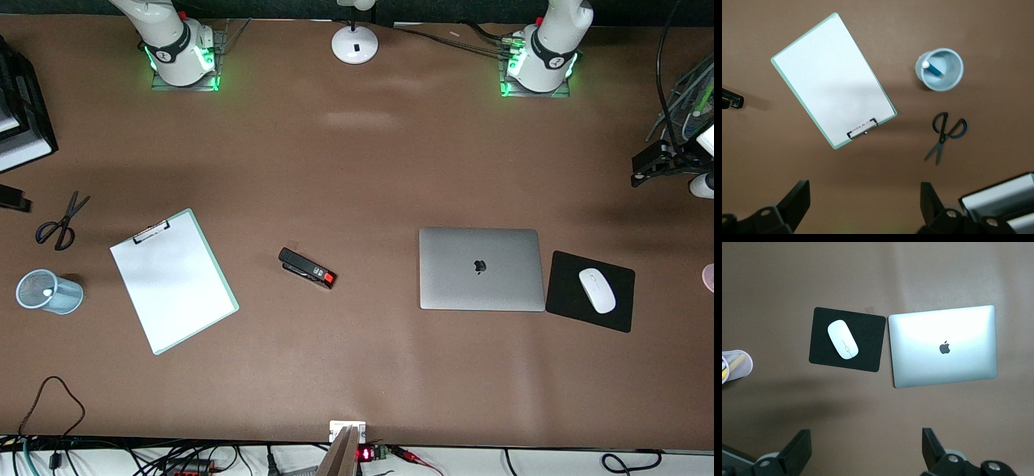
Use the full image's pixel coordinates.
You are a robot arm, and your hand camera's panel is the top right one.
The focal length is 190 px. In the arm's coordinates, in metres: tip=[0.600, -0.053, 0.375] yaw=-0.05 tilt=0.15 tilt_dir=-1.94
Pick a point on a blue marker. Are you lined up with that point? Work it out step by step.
Blue marker: at (932, 68)
Where the gripper would land: (879, 105)
Error right in the picture ~ 0.119 m
Error up in the picture ~ 0.099 m
Picture right, in the arm's axes = (cos(yaw), sin(yaw)) = (cos(-0.05), sin(-0.05)) = (0.999, -0.050)
Picture up, in the arm's axes = (-sin(yaw), cos(yaw)) = (0.050, 0.999)
Move = error right * picture right + error up * picture up = 0.119 * (0.999, -0.050) + 0.099 * (0.050, 0.999) = (0.124, 0.093) m
New position = tip + move = (0.600, -0.053) + (0.124, 0.093) = (0.724, 0.040) m
Length of the move = sqrt(0.124**2 + 0.093**2) = 0.155 m
Lined up (within 0.02 m)? 0.155 >= 0.02, so no
